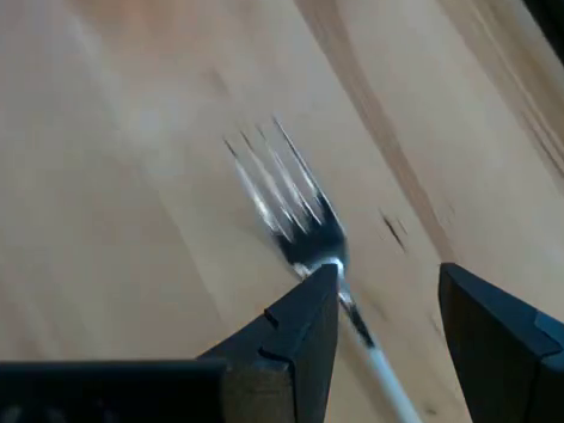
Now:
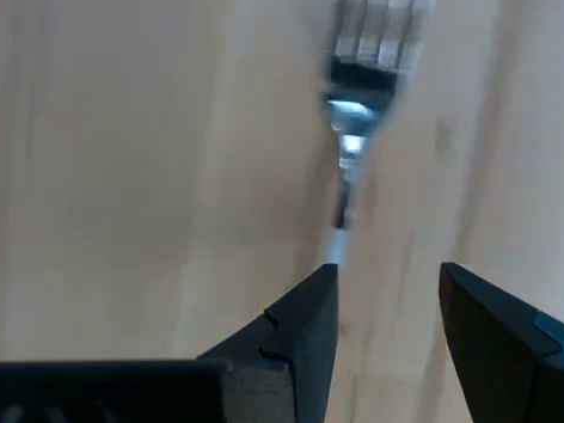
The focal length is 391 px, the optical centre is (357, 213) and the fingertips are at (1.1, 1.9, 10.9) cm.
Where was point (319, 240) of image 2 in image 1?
[364, 366]
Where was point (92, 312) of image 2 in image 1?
out of view
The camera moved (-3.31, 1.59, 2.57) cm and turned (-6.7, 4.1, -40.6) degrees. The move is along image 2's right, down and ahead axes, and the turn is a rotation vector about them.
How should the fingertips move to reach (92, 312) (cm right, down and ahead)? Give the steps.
Match in image 1: out of view, so can't triangulate
Estimated depth ≈ 11.5 cm
Right of the camera = (x − centre x) × depth ÷ focal length = (92 − 357) × 11.5 ÷ 391 = -7.8 cm
Down from the camera = (y − centre y) × depth ÷ focal length = (312 − 213) × 11.5 ÷ 391 = 2.9 cm
Offset = (right, down, depth) − fingertips = (-7.8, 2.9, 11.5) − (1.1, 1.9, 10.9) = (-8.9, 1.0, 0.6) cm
Between the fingers? no
